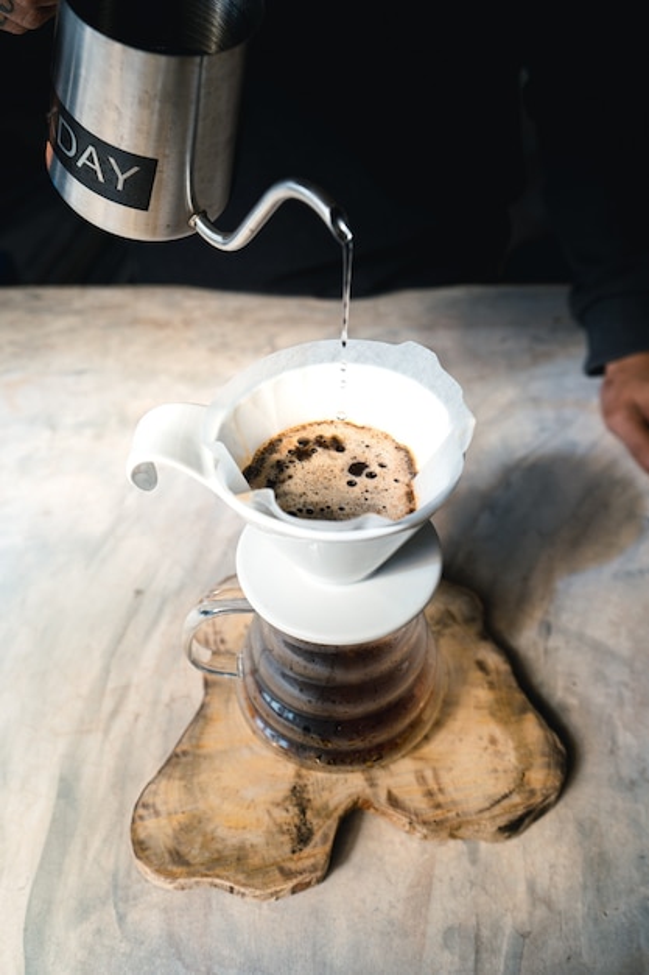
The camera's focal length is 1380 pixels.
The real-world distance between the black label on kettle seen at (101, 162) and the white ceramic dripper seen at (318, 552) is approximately 19 centimeters.
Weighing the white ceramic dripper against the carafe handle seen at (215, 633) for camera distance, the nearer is the white ceramic dripper.
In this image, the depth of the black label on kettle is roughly 59 centimeters.
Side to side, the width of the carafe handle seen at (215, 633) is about 3 centimeters.
